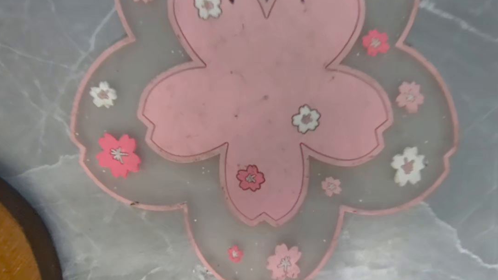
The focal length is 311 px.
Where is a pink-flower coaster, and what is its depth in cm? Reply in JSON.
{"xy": [265, 91], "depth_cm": 12.8}
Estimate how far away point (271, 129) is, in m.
0.130
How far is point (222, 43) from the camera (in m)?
0.127
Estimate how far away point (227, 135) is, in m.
0.130
